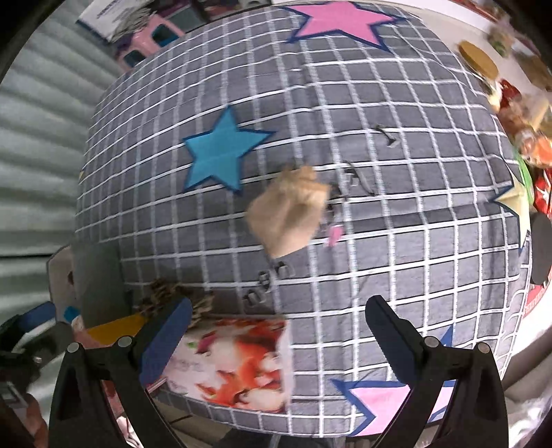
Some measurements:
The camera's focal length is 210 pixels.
Determine the 3D coordinates of the beige soft pouch in the camera frame, defined as x right, y up, z backward, and express them in centimeters. -> [0.9, 2.1, -18.1]
Give the 3D coordinates of the printed tissue pack relative to the camera origin, in centimeters, with the axis convention x right, y up, z backward. -> [-3.9, -11.7, -16.4]
Measured from the camera, what are the coordinates of the leopard-print scrunchie along x right, y up, z backward? Please use centimeters. -> [-13.2, -6.4, -20.6]
